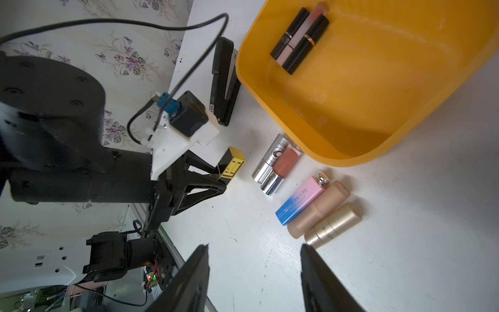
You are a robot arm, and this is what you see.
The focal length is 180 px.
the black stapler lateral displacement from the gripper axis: left: 5.2 cm
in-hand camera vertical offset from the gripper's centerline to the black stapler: up: 5.1 cm
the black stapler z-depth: 34.5 cm
